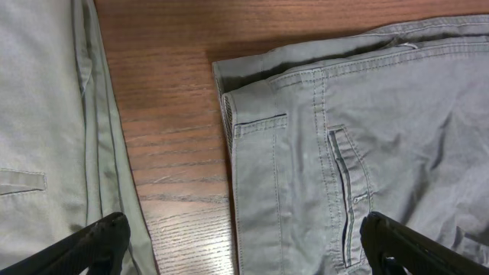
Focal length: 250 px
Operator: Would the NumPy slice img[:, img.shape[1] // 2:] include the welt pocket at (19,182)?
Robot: no
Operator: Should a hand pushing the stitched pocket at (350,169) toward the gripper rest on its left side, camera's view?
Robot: no
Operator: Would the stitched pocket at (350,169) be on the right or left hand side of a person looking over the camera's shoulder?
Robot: right
